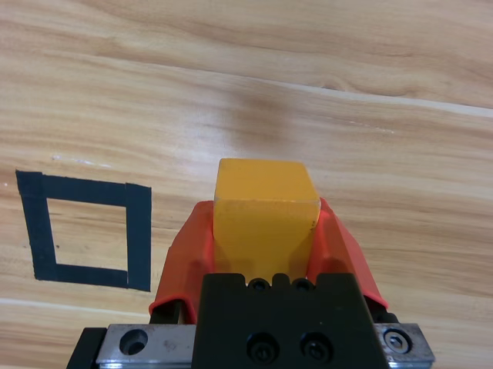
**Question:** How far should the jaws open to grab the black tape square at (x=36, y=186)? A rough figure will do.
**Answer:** 4 inches

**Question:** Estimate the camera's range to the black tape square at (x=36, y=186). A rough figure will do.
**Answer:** 9 inches

